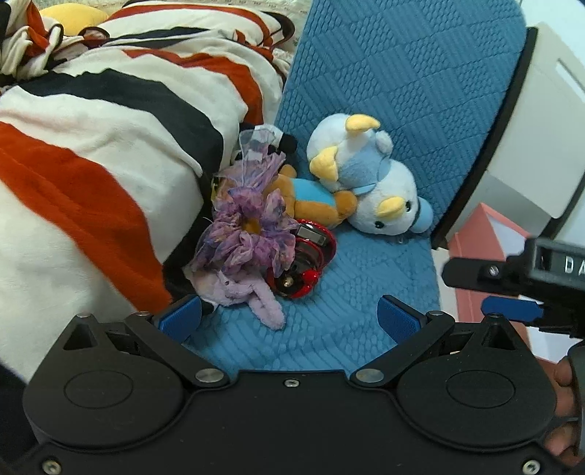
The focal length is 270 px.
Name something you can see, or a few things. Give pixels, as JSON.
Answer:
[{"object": "blue cushion", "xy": [366, 274]}]

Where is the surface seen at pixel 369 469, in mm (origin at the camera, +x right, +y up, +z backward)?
(13, -41, -34)

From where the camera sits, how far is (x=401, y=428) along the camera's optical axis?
0.04 m

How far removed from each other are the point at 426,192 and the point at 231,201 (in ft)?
1.22

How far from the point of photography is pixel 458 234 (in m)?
0.47

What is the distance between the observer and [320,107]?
42.9 cm

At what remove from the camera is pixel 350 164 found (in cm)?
39.0

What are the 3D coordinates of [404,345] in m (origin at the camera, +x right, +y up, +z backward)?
(0.033, -0.033, -0.074)

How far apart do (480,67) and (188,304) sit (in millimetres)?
510

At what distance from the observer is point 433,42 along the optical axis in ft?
1.07

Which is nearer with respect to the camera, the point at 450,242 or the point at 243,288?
the point at 243,288

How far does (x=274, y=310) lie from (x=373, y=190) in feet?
0.79

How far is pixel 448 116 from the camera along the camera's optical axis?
385 millimetres

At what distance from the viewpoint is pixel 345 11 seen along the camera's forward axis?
1.080 ft

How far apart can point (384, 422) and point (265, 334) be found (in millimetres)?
267

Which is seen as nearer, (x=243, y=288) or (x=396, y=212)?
(x=243, y=288)

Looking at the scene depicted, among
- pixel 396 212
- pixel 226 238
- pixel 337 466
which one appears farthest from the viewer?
pixel 396 212

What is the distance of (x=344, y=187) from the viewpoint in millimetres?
413
